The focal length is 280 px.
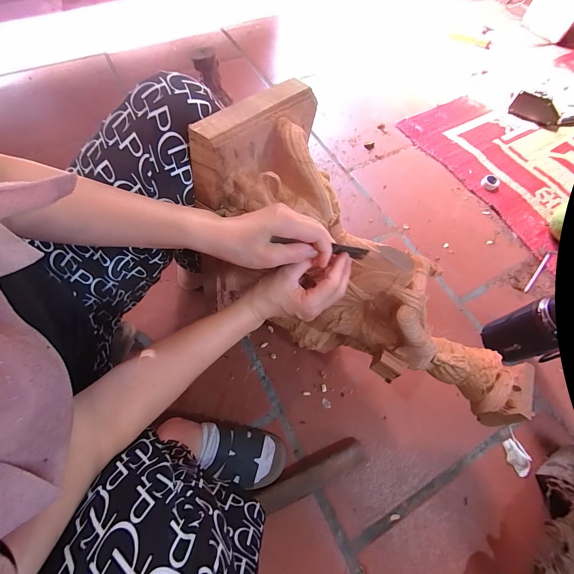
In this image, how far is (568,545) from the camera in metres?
0.424

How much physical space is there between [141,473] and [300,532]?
0.399 metres

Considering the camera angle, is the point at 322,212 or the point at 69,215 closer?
the point at 69,215

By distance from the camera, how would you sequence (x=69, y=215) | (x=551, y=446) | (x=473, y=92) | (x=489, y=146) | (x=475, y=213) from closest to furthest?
1. (x=69, y=215)
2. (x=551, y=446)
3. (x=475, y=213)
4. (x=489, y=146)
5. (x=473, y=92)

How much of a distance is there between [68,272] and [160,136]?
0.216 metres

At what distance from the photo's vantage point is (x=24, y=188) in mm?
141

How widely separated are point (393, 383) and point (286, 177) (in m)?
0.497

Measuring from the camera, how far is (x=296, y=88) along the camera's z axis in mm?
361

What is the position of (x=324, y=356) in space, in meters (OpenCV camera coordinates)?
(0.085, 0.157, 0.623)

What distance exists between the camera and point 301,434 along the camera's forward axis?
0.557 m

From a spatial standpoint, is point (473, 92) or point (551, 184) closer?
point (551, 184)

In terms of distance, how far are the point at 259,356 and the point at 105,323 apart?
312mm

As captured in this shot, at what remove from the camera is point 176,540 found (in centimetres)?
19.9

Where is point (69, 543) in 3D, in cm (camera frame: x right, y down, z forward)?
(-15.4, 18.2, 19.5)

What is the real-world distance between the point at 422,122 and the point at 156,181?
1.056m

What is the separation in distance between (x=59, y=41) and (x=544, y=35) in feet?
7.206

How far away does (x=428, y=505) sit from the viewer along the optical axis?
51.2 cm

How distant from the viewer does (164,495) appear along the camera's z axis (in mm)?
227

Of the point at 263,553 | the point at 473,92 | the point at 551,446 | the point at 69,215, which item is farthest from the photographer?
the point at 473,92

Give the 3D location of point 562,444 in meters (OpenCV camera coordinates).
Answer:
(0.548, 0.314, 0.547)

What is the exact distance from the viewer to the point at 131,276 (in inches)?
15.77

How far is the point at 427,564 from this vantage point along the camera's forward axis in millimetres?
478

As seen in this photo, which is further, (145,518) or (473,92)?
(473,92)
